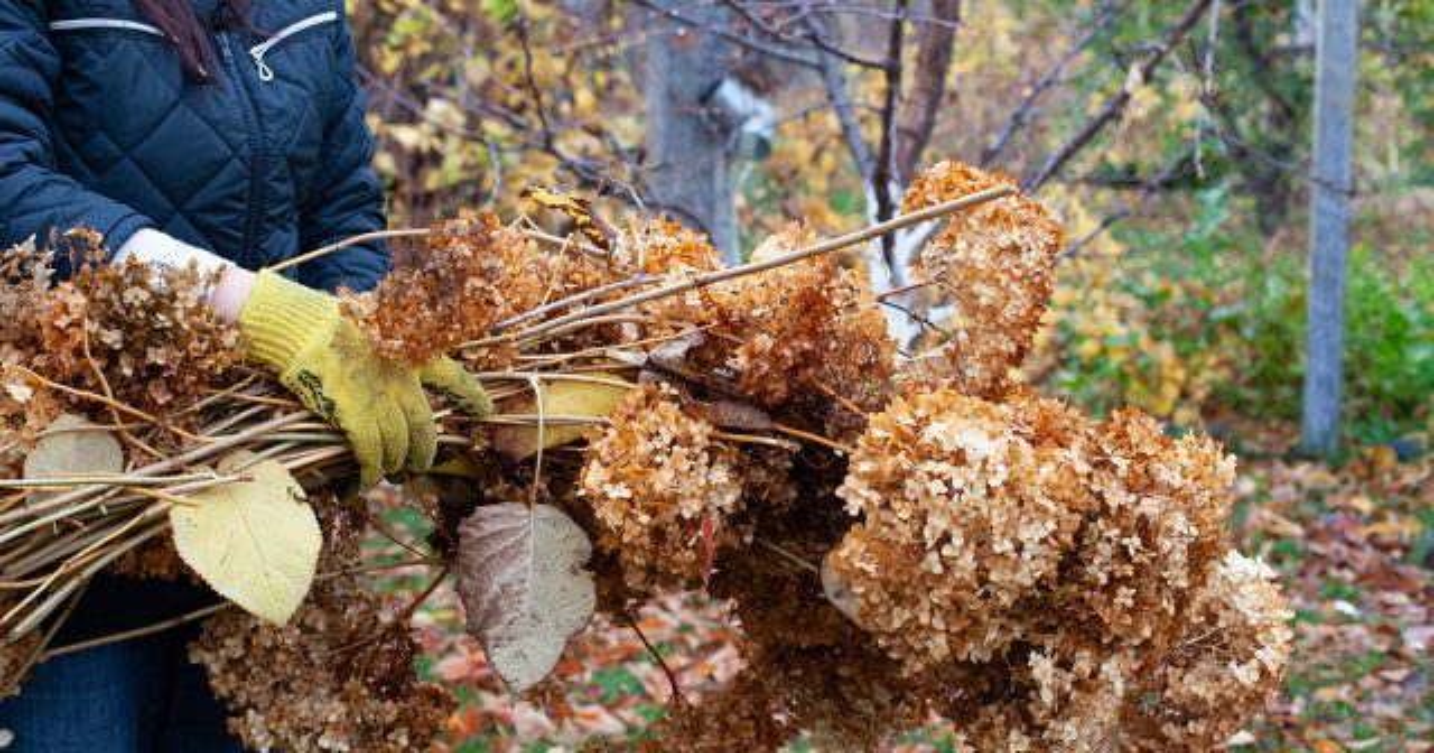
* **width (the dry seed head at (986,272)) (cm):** 10
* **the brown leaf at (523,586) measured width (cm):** 10
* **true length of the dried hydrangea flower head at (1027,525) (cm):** 26
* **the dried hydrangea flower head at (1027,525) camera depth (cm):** 148
